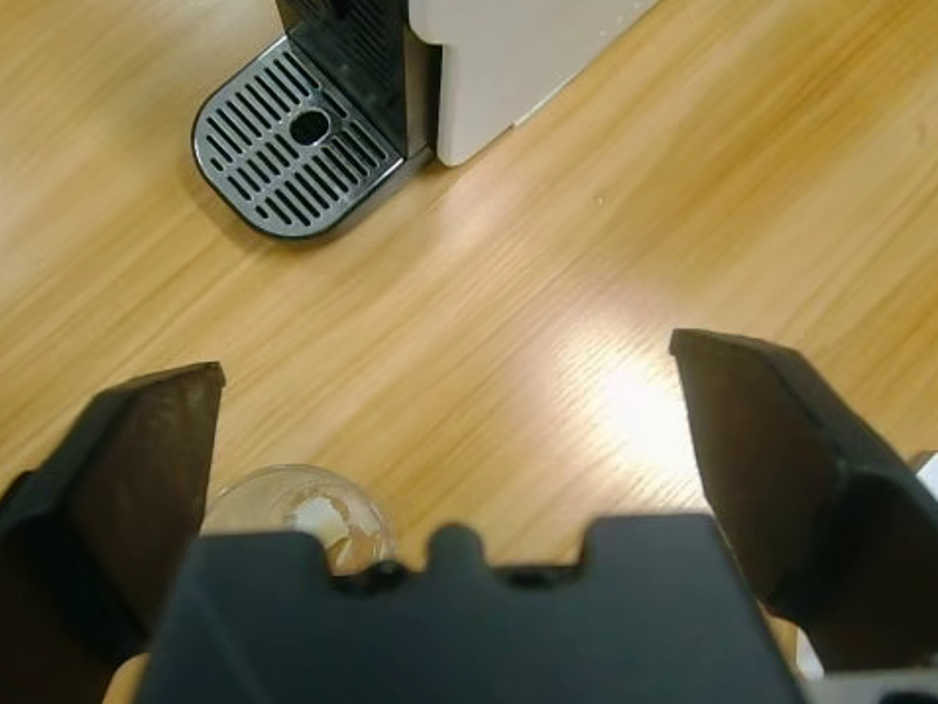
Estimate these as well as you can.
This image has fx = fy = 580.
Determine whether the drip tray located at (290, 152) is wider than 40 mm. True or false?
Answer: True
